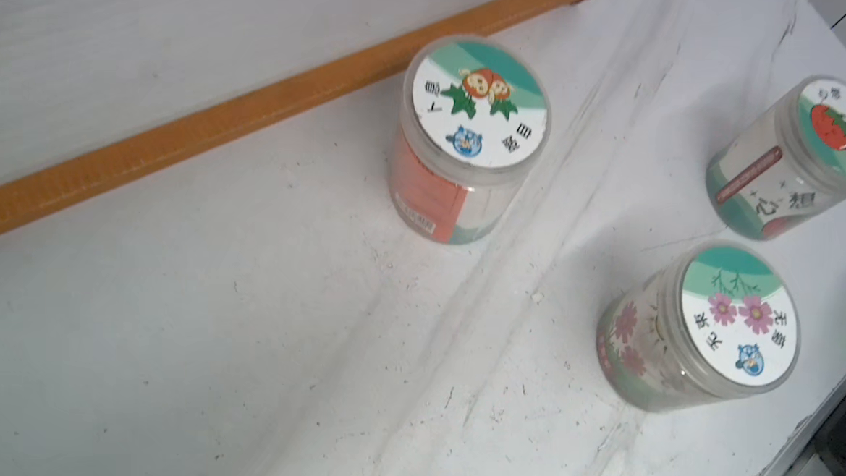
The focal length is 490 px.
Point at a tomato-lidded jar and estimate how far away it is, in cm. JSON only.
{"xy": [809, 156], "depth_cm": 31.9}
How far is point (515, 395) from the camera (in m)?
0.311
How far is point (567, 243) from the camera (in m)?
0.352
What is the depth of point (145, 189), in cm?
28.1
